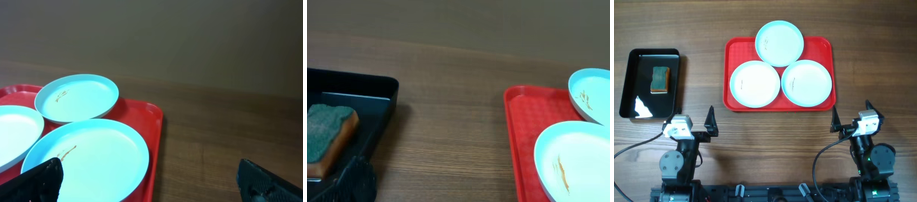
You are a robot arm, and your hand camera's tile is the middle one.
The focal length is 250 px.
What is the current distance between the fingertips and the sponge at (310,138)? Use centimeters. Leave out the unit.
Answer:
25.5
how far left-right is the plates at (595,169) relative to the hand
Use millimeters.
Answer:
right by 136
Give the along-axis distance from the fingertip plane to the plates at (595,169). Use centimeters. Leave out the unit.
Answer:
17.7
